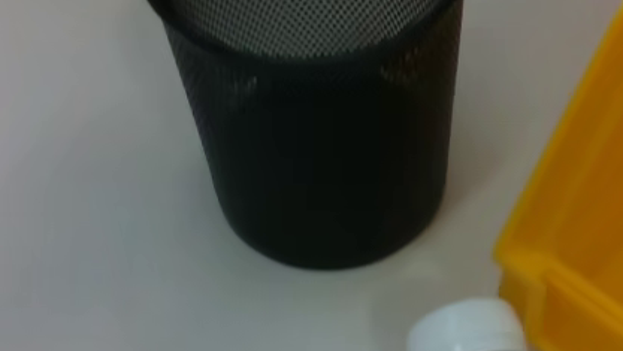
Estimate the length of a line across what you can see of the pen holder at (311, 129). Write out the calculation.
Actual span ≈ 7.3 cm
Edge pixels: (184, 87), (454, 87)
Span in pixels = 454 - 184 = 270 px
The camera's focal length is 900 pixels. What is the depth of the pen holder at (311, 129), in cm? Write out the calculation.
Distance from the camera = focal length * actual span / span in pixels = 900 * 7.3 / 270 = 24.3 cm
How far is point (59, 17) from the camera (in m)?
0.346
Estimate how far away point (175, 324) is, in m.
0.284
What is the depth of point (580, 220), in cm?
24.2
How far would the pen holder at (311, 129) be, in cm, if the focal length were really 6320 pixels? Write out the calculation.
Distance from the camera = focal length * actual span / span in pixels = 6320 * 7.3 / 270 = 170.9 cm
